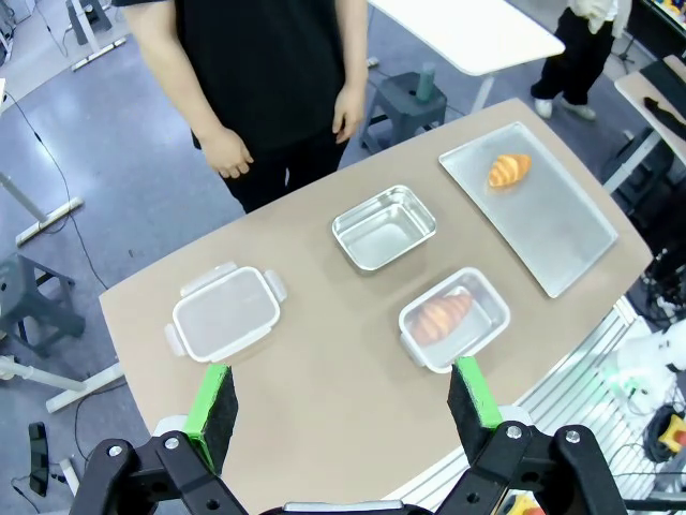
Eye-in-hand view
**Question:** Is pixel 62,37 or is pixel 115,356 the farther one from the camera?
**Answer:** pixel 62,37

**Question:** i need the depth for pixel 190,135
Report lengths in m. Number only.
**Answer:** 1.99

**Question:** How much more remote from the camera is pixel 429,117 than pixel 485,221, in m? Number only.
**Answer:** 0.81

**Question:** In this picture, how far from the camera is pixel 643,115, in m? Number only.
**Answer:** 1.25

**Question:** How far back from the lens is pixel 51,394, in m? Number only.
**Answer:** 1.40

